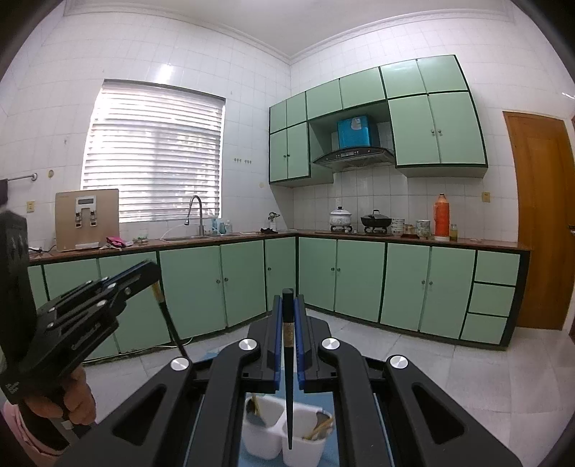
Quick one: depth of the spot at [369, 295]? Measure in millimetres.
1736 mm

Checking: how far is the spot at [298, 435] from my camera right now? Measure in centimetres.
27.3 cm

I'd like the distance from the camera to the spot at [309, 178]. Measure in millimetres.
2271 mm

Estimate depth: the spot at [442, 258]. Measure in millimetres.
1279 mm

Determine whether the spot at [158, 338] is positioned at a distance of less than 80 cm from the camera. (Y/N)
N

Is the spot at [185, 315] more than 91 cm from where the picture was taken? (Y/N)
Y

